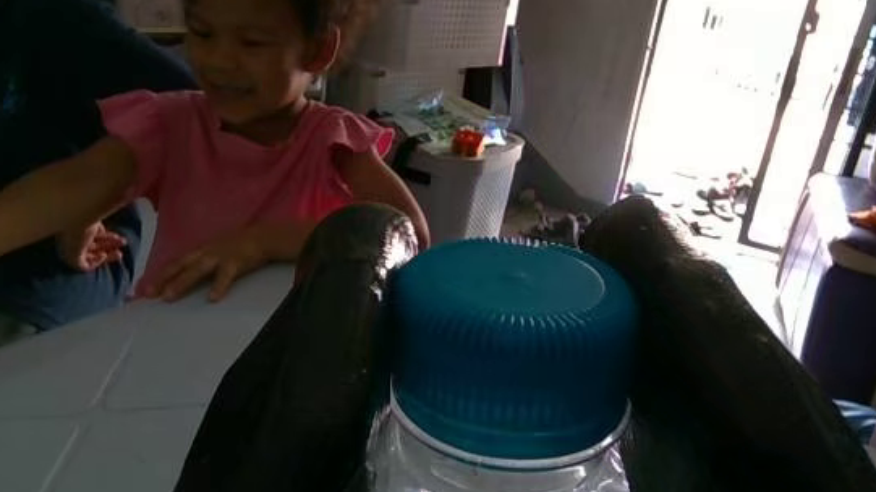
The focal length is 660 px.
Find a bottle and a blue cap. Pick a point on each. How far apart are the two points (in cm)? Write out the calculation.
Bottle: at (460, 479), depth ≈ 7.4 cm
Blue cap: at (517, 332), depth ≈ 6.5 cm
Offset in the image plane ≈ 2.0 cm
Depth offset = 7.4 − 6.5 = 0.9 cm
Straight-line distance = √(offset in the image plane² + depth offset²) = √(2.0² + 0.9²) = 2.2 cm
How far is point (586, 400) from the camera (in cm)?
6.8
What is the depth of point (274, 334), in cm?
6.7
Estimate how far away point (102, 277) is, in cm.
92.4
